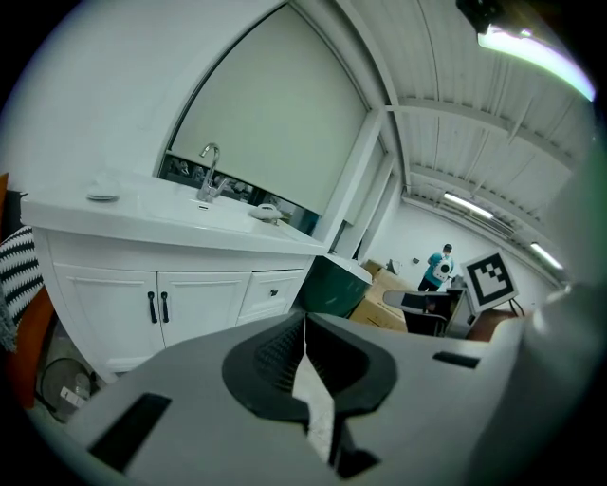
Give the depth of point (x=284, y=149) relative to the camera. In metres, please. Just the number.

1.03

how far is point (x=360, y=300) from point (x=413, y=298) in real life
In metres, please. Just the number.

1.18

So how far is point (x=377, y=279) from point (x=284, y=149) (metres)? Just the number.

1.66

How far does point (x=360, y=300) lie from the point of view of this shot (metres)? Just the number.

1.20

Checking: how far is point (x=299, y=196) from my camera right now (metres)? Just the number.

1.37

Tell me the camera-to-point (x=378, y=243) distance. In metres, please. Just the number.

3.72

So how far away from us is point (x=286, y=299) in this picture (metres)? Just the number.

0.74

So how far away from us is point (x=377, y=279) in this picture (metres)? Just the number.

1.57

